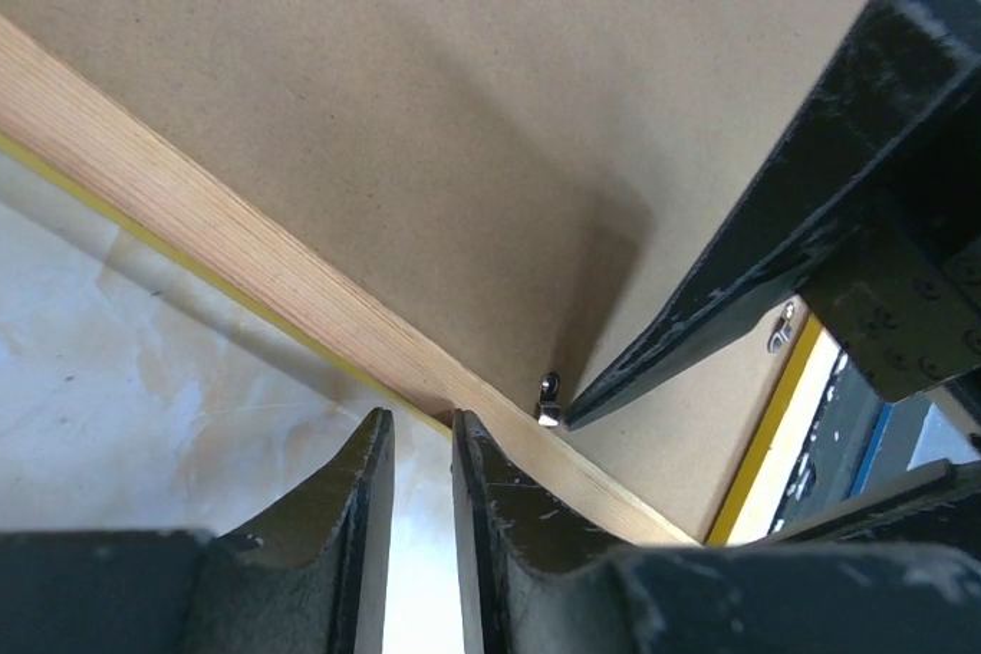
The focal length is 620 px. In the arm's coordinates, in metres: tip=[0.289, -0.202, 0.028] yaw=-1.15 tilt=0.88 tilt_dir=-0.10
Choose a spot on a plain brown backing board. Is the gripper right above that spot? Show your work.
Plain brown backing board: pixel (503, 151)
Going straight down, the gripper lands at: (422, 425)
Error right in the picture ≈ 0.027 m
Error up in the picture ≈ 0.068 m
Picture right, in the arm's axes = (cos(yaw), sin(yaw)) = (cos(-1.15), sin(-1.15)) = (0.408, -0.913)
Picture up, in the arm's axes = (-sin(yaw), cos(yaw)) = (0.913, 0.408)
Move = error right × picture right + error up × picture up = 0.027 × (0.408, -0.913) + 0.068 × (0.913, 0.408) = (0.073, 0.003) m
Target = tip + move = (0.289, -0.202) + (0.073, 0.003) = (0.362, -0.199) m
Distance to move = √(0.073² + 0.003²) = 0.073 m
Lined up (within 0.02 m)? 0.073 ≥ 0.02, so no
